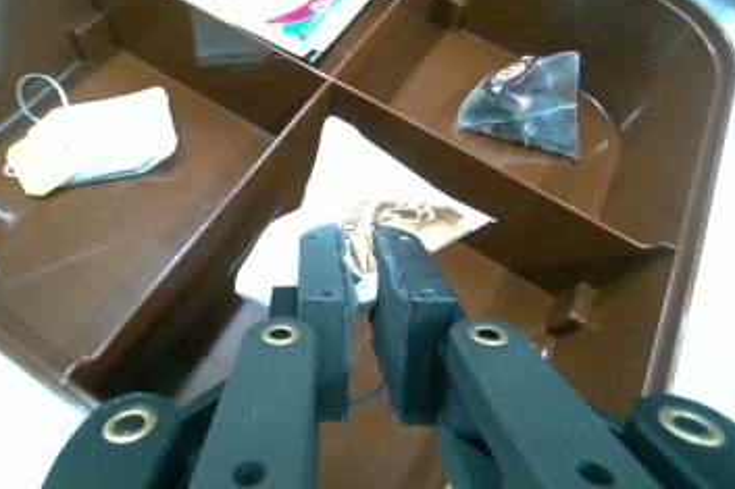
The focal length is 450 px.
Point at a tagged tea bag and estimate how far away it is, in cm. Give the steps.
Location: (96, 146)
Edge pixels: (25, 133), (176, 149)
Span in pixels = sqrt((176 - 25)^2 + (149 - 133)^2) = 152 px
Real span: about 6.4 cm
Depth = focal length * real span / span in pixels = 450 * 6.4 / 152 = 18.9 cm
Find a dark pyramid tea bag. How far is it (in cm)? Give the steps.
Location: (527, 90)
Edge pixels: (463, 105), (577, 105)
Span in pixels = 577 - 463 = 114 px
Real span: about 5.0 cm
Depth = focal length * real span / span in pixels = 450 * 5.0 / 114 = 19.7 cm
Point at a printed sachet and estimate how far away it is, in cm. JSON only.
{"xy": [286, 11], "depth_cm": 23.4}
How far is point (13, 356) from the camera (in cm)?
10.2
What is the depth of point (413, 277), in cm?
8.2
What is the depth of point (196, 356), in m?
0.16
